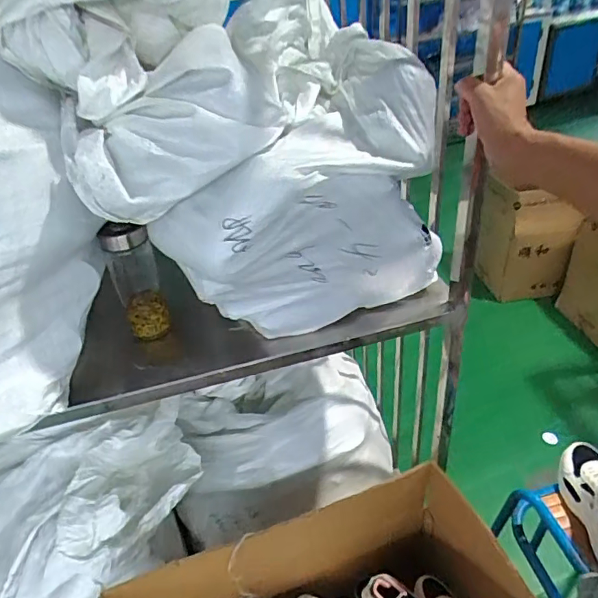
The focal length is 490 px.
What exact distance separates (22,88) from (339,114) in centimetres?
40.1

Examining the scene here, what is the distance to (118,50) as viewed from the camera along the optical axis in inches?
23.12

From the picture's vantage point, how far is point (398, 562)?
1115mm

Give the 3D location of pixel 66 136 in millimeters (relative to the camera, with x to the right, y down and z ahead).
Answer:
(-290, -202, 610)

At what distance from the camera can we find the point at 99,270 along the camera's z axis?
0.71 m

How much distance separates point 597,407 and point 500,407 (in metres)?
0.31

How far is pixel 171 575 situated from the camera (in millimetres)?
852

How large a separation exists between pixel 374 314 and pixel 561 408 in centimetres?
121.7

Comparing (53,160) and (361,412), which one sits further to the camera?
(361,412)

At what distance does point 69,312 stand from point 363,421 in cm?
73.5

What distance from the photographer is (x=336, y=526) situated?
951 millimetres

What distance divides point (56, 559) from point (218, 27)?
0.91m

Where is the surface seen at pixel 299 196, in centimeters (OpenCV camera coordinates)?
(0.0, -12.8, 60.9)

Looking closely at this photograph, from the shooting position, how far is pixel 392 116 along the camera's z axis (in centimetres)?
65.0

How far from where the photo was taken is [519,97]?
56.6 centimetres

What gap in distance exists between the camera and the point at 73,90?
604mm

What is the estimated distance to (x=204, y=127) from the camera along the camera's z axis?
0.56 metres

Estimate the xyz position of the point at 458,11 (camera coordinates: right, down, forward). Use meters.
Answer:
(0.216, -0.389, 0.662)

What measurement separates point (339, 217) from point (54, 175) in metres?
0.36

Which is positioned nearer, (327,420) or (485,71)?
(485,71)

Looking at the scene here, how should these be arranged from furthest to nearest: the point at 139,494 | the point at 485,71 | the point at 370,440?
1. the point at 370,440
2. the point at 139,494
3. the point at 485,71

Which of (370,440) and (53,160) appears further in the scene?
(370,440)

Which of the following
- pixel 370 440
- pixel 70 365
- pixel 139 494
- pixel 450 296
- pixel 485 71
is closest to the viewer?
pixel 485 71
